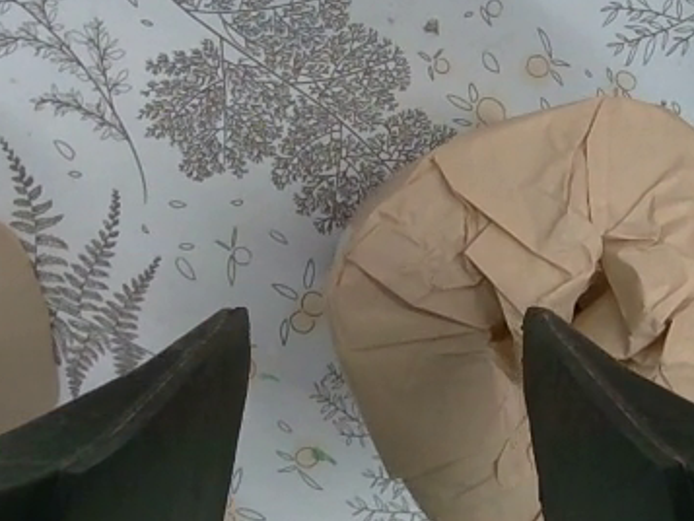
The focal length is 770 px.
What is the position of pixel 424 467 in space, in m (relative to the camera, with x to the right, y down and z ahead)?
(0.018, 0.048, 0.177)

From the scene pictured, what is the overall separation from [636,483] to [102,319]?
0.768ft

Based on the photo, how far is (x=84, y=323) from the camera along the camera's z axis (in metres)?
0.283

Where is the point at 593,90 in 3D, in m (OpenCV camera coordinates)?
(0.092, -0.063, 0.276)

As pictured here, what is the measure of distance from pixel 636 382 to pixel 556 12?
0.203 metres

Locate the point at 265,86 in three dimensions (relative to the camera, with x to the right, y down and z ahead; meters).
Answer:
(-0.029, -0.062, 0.273)

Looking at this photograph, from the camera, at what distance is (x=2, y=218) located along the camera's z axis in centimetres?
27.7

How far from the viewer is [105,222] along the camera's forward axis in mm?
278

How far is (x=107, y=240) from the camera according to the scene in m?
0.279

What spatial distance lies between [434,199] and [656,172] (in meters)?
0.049

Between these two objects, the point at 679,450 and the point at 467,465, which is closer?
the point at 679,450

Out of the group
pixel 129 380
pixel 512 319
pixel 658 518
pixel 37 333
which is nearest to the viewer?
pixel 658 518

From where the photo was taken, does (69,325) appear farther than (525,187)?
Yes

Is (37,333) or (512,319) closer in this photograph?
(512,319)

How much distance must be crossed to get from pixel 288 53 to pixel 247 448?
146 mm

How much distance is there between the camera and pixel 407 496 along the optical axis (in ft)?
0.965

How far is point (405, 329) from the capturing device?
0.172 meters

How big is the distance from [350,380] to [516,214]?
0.054 meters

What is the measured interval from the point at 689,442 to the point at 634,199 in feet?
0.292

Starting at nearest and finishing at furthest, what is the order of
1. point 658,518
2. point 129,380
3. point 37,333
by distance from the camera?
point 658,518
point 129,380
point 37,333

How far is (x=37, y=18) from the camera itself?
0.268 meters

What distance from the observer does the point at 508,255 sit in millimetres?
162

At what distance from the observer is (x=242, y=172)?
0.908ft
